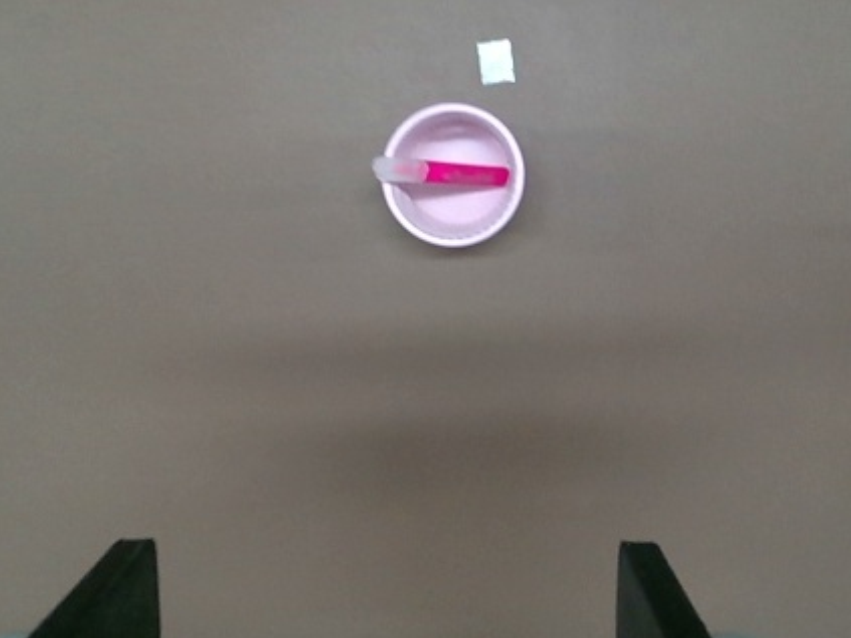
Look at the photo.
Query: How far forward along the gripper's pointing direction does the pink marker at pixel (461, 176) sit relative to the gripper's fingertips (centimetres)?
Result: Around 37.6 cm to go.
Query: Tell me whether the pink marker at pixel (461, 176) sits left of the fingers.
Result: Nope
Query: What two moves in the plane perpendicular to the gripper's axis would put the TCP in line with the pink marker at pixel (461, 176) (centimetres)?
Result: The gripper should go 2.4 cm right and 9.0 cm up.
